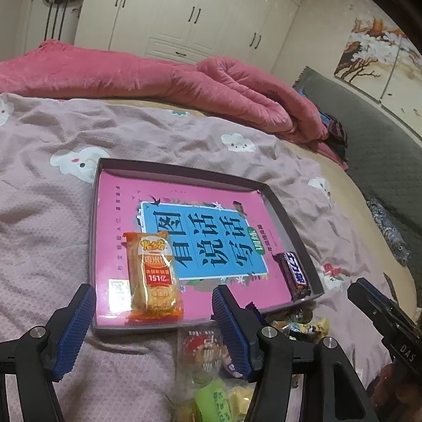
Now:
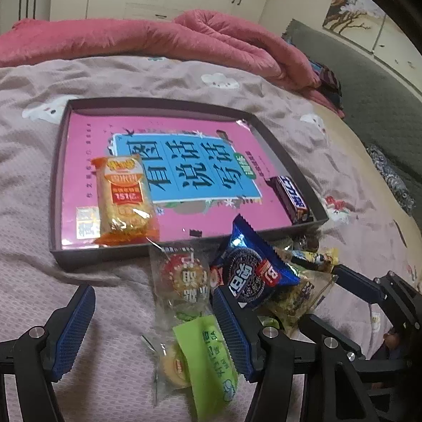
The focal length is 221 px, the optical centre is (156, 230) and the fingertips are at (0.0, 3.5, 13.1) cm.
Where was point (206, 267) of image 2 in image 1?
[221, 345]
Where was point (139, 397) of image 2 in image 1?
out of view
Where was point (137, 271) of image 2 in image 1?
[164, 344]
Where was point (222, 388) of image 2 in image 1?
out of view
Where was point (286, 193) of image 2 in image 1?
[290, 269]
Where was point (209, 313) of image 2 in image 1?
[219, 378]
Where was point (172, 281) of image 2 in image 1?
[194, 357]
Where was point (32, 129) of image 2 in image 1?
[64, 186]
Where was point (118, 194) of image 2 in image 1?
[151, 275]
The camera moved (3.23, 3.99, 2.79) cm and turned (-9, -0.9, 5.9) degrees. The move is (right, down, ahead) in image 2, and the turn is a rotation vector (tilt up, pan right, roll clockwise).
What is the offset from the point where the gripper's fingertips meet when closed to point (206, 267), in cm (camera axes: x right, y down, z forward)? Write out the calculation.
Same point in image 1: (221, 345)
Lens distortion: too large to triangulate
Estimated depth ~ 14.8 cm
Right of the camera ~ 3.5 cm
Down from the camera ~ 2.5 cm
From the fingertips = (right, down, depth) - fingertips = (3.5, 2.5, 14.8) - (0.0, 3.5, 13.1) = (3.5, -1.0, 1.7) cm
Is that point where the fingertips would close? no
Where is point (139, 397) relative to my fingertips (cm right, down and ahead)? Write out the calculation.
Same point in image 1: out of view, so can't triangulate
Estimated depth ~ 12.0 cm
Right of the camera ~ -1.2 cm
Down from the camera ~ 11.5 cm
From the fingertips = (right, down, depth) - fingertips = (-1.2, 11.5, 12.0) - (0.0, 3.5, 13.1) = (-1.2, 8.0, -1.1) cm
Is that point where the fingertips would close? no
